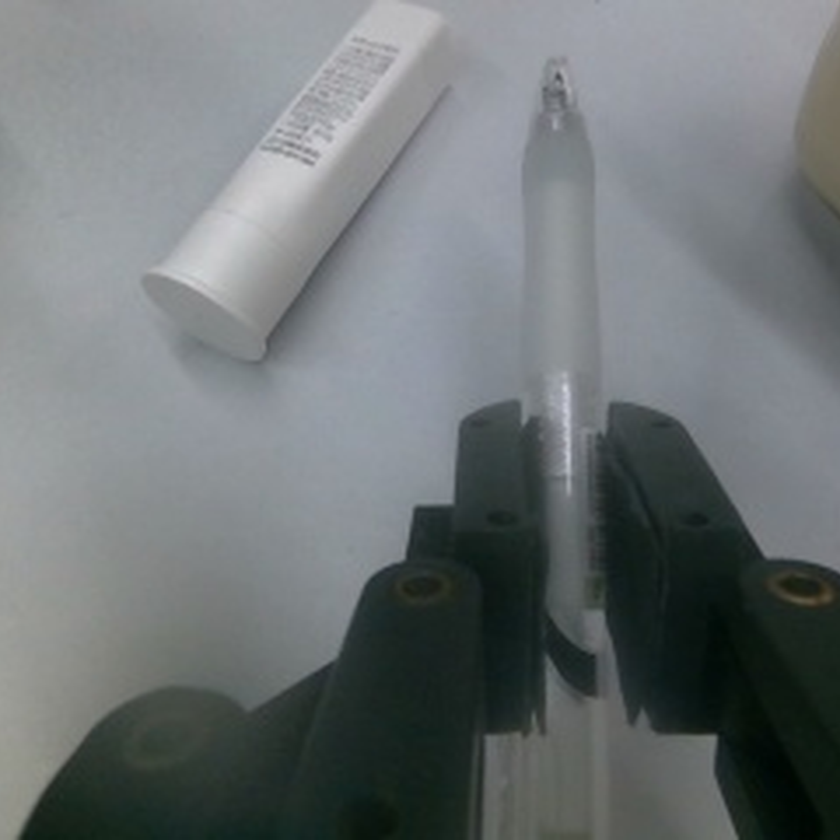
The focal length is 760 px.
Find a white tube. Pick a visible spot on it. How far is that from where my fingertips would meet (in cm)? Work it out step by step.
Where the fingertips would meet: at (556, 463), depth ≈ 11.2 cm
White tube: at (225, 285), depth ≈ 14.1 cm
Ahead = object depth − fingertip depth = 14.1 − 11.2 = 2.9 cm
Right of the fingertips ≈ -5.9 cm
Down from the fingertips ≈ -3.1 cm
Straight-line distance = √(ahead² + right² + down²) = √(2.9² + (-5.9)² + (-3.1)²) = 7.3 cm
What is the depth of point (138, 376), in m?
0.160
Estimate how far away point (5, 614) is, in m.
0.141
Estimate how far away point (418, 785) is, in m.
0.047
